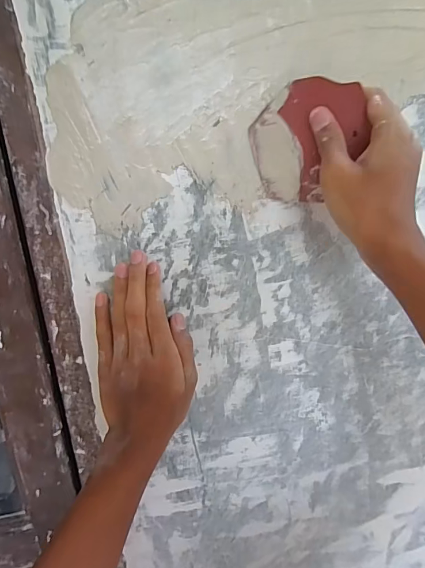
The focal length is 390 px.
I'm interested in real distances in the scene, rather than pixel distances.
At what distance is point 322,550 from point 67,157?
0.514 metres

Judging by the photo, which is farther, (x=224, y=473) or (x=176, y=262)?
(x=224, y=473)

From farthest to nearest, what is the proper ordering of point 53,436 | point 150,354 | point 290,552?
point 290,552 > point 53,436 > point 150,354

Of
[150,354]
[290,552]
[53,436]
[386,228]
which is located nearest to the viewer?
[386,228]

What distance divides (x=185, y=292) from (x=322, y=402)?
0.634ft

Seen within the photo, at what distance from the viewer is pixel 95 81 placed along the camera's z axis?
12.18 inches

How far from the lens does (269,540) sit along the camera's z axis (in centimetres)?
45.4

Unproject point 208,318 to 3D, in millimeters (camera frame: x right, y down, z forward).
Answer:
(-4, 33, 379)

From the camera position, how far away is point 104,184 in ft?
1.087

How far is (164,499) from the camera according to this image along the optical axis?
419 millimetres

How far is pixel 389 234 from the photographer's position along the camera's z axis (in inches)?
10.58

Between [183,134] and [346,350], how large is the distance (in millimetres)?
268

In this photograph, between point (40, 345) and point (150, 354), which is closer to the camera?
point (150, 354)

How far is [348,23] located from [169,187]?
204 millimetres

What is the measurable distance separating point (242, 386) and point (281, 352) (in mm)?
53

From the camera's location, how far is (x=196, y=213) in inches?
13.80

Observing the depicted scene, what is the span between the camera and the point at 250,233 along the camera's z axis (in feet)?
1.193

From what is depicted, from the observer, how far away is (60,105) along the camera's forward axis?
1.019 feet

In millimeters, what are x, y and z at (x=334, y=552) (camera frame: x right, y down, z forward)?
(147, 322, 473)

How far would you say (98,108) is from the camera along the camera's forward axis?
1.031 ft

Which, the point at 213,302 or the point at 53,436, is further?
the point at 53,436

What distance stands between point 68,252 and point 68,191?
2.06 inches

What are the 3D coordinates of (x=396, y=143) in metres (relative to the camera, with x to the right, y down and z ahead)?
(0.129, -0.098, 0.276)
